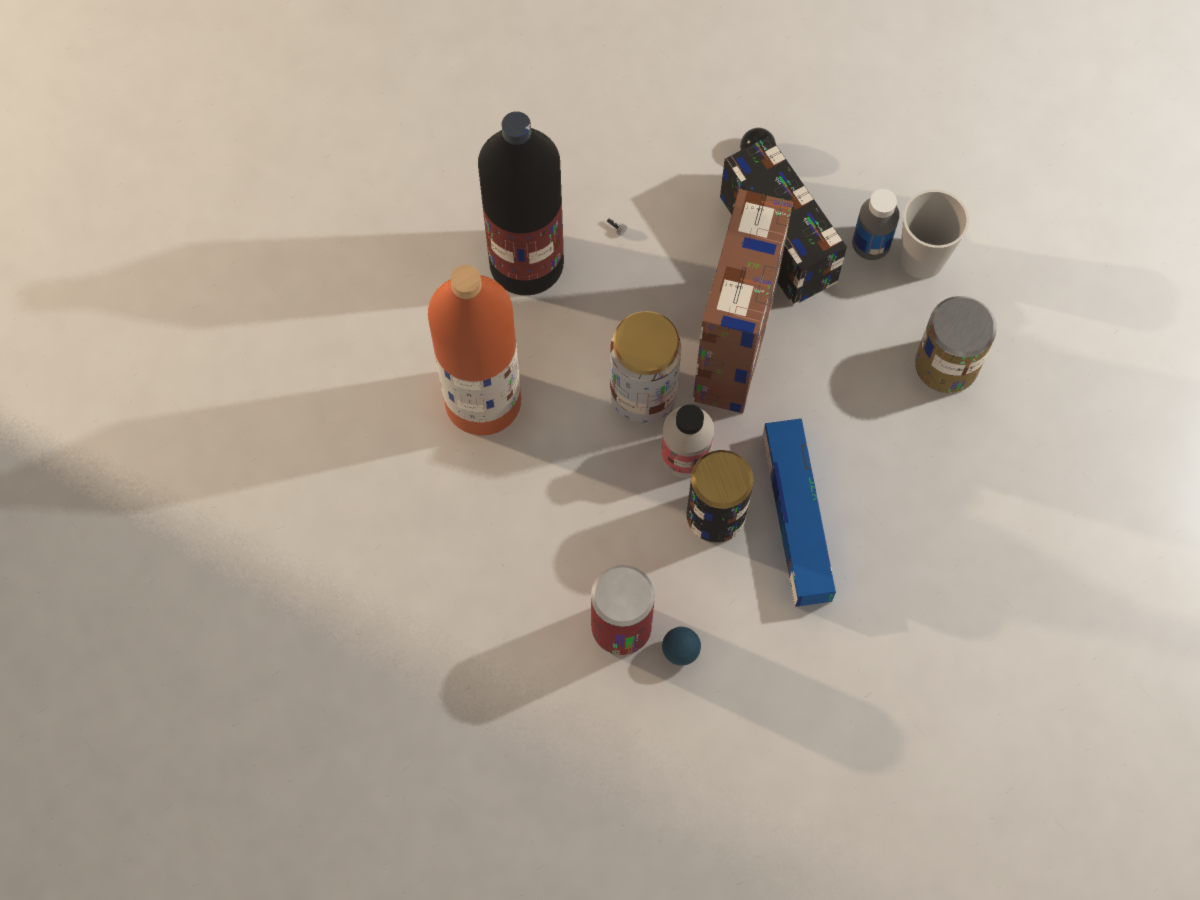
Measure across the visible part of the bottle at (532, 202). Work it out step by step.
True size ≈ 8.5 cm
Edges: (482, 204), (561, 202)
Apparent size = √((561 - 482)² + (204 - 202)²) = 79 px
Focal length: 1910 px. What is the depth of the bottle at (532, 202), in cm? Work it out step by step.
Distance = focal length · true size / apparent size = 1910 · 8.5 / 79 = 205.5 cm
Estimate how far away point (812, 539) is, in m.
2.085
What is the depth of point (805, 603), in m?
2.088
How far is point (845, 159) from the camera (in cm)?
229.9
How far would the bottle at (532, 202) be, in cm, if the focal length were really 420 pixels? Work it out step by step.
Distance = focal length · true size / apparent size = 420 · 8.5 / 79 = 45.2 cm
